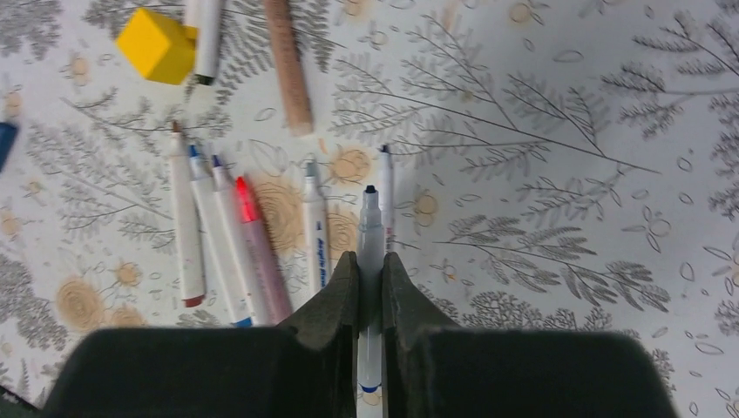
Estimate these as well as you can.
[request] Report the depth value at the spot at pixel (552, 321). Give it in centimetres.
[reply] Its depth is about 19.0 cm.
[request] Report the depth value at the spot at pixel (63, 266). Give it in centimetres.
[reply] Its depth is about 26.4 cm.
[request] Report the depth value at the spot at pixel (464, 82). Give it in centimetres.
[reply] Its depth is about 17.9 cm.
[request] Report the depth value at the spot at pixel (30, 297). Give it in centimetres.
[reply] Its depth is about 27.8 cm.
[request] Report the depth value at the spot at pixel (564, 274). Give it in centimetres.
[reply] Its depth is about 18.4 cm.
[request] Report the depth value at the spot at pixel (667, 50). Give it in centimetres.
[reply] Its depth is about 15.8 cm.
